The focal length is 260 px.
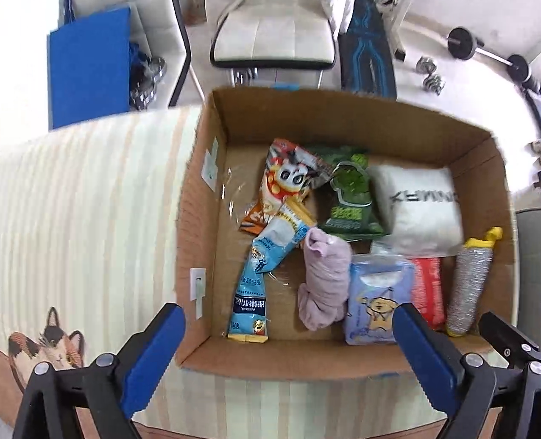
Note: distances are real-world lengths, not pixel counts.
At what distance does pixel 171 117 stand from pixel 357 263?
37.5 centimetres

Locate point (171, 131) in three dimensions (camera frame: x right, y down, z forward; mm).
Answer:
(-168, -148, 399)

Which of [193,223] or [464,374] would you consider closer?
[464,374]

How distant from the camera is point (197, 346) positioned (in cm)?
26.1

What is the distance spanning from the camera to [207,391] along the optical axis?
0.996 feet

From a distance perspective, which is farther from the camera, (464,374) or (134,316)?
(134,316)

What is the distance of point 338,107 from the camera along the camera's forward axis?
273 mm

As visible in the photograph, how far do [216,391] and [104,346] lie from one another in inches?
7.44

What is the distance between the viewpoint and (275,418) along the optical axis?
0.296 metres

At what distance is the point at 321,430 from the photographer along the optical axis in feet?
0.945

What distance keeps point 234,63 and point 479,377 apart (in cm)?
103.7

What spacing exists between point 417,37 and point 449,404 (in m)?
2.239

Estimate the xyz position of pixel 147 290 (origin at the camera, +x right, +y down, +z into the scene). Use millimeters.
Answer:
(-178, 100, 338)

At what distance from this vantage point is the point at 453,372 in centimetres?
6.1

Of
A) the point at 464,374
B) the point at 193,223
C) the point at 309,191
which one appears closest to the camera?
the point at 464,374

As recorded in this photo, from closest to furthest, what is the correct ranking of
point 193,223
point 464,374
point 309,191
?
point 464,374
point 193,223
point 309,191

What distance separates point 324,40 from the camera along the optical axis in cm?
83.4

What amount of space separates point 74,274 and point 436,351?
476mm

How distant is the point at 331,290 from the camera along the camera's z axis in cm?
28.1

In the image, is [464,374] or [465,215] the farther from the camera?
[465,215]

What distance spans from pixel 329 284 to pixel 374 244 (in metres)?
0.089

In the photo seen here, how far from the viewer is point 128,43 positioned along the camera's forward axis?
25.13 inches

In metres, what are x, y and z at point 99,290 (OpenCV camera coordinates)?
(-0.271, 0.108, 0.336)
